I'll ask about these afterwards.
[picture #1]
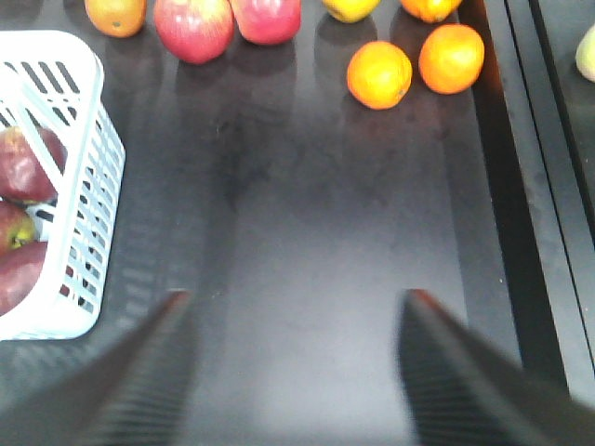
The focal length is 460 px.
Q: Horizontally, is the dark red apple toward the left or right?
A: Left.
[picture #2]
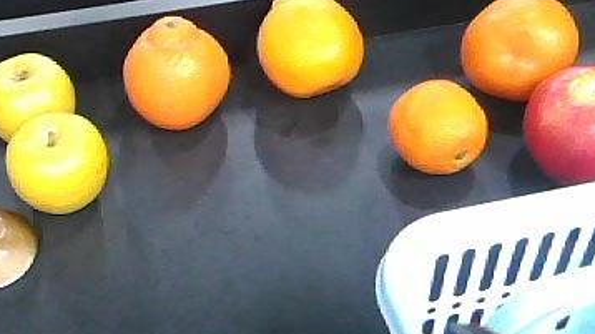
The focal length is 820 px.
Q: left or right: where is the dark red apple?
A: Right.
